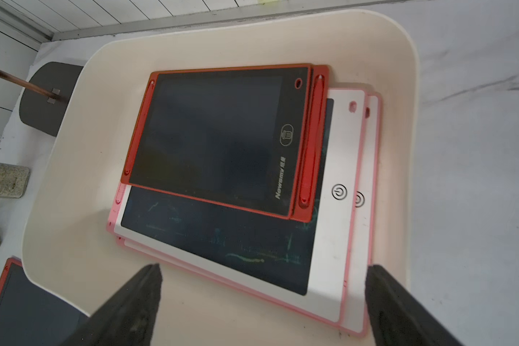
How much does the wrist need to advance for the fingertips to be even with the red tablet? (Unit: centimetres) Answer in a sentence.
The forward distance from the fingertips along the gripper's pointing direction to the red tablet is 17.7 cm.

